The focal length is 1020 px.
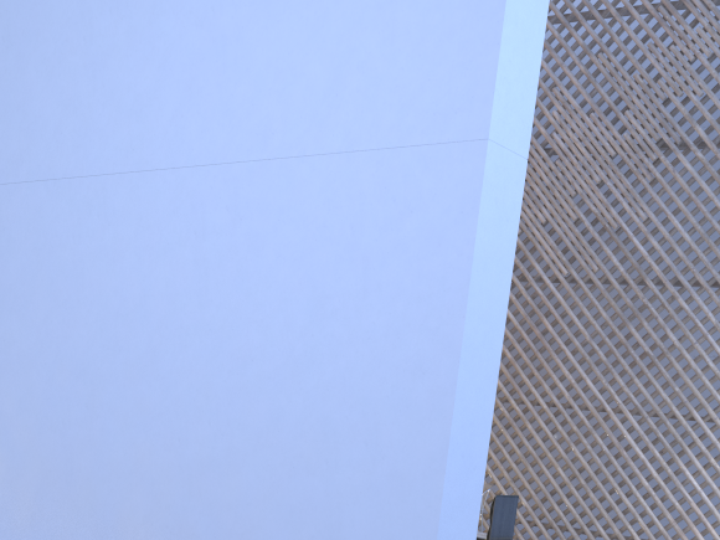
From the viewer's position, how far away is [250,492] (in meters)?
3.07

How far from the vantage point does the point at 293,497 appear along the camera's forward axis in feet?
9.70

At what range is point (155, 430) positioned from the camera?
3.39m

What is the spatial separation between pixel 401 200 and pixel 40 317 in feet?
5.42

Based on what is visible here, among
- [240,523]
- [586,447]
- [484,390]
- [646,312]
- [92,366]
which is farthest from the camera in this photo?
[646,312]

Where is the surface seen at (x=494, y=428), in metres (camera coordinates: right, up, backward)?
(1.08, -1.24, -8.28)

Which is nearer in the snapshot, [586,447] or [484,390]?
[484,390]

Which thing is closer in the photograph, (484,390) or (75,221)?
(484,390)

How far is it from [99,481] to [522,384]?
3877mm

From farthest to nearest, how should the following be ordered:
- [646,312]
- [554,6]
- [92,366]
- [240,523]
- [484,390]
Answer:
[646,312]
[554,6]
[92,366]
[240,523]
[484,390]

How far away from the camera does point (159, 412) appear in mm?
3389

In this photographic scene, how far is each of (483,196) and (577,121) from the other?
4.39 meters

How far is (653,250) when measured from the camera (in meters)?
6.58

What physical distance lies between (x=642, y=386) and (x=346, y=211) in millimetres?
3895

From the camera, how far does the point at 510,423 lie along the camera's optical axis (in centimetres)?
680

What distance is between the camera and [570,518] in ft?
25.2

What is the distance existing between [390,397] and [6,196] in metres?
2.00

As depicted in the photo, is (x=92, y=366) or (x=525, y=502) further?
(x=525, y=502)

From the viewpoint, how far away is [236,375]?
10.5ft

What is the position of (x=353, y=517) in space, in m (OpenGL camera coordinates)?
(-0.02, -0.67, -2.81)

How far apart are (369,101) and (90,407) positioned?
57.0 inches

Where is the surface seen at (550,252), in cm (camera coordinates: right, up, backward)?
(121, 8, -688)

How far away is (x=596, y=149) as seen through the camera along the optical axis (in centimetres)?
697
